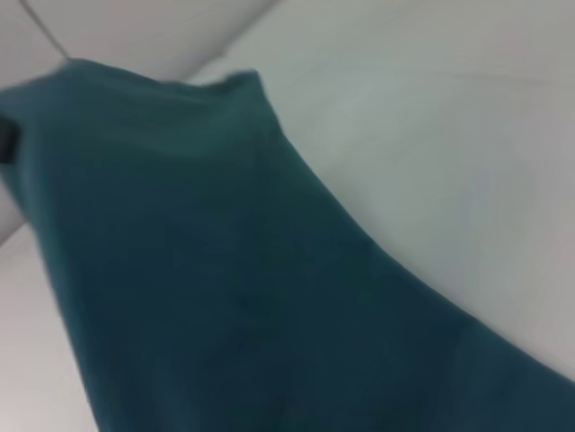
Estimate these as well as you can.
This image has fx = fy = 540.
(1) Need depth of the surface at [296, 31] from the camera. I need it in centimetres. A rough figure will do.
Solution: 72 centimeters
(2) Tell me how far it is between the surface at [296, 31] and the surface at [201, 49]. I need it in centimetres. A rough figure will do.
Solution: 15 centimeters
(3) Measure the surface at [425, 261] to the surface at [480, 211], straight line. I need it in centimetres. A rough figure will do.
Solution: 5 centimeters
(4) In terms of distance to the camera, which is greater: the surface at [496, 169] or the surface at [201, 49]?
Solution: The surface at [201, 49]
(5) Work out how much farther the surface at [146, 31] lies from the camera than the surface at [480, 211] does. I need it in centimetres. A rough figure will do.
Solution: 36 centimeters
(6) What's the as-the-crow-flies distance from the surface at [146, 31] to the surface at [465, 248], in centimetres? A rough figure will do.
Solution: 55 centimeters
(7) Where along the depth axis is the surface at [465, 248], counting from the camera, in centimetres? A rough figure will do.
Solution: 34 centimeters
